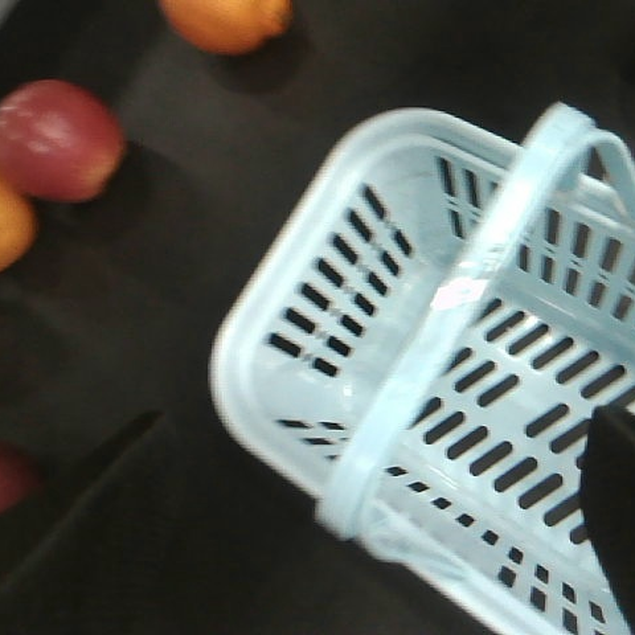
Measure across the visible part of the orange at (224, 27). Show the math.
Physical size: about 8.7 cm
Edges: (172, 27), (287, 27)
Size in the image = 287 - 172 = 115 px
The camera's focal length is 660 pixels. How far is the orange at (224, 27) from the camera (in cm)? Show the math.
Depth = focal length * physical size / size in the image = 660 * 8.7 / 115 = 49.9 cm
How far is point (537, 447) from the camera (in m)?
0.414
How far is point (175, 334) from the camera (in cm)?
50.2
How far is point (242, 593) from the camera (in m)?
0.435
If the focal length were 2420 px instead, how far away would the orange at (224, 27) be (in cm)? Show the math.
Depth = focal length * physical size / size in the image = 2420 * 8.7 / 115 = 183.1 cm
